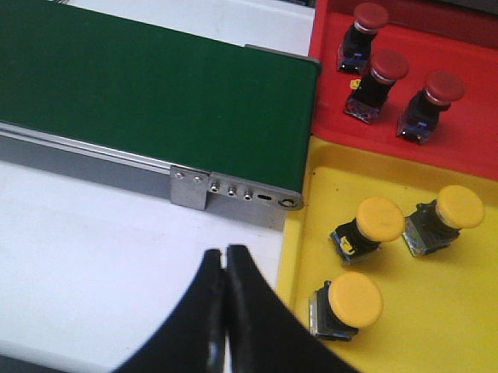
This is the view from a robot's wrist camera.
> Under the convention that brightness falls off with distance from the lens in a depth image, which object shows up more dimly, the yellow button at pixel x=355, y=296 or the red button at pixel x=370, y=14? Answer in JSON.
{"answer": "the red button"}
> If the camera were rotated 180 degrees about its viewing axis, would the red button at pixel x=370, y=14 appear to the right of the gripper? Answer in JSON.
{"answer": "no"}
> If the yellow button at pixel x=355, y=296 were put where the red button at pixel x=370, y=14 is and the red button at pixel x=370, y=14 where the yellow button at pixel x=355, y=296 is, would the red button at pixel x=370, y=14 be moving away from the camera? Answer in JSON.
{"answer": "no"}
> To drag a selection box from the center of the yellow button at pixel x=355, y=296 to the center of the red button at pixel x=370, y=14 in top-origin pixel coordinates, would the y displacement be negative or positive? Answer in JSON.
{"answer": "negative"}
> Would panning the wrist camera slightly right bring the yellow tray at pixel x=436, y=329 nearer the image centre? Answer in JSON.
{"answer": "yes"}
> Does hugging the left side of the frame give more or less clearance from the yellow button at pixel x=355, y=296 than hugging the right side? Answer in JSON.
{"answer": "more"}
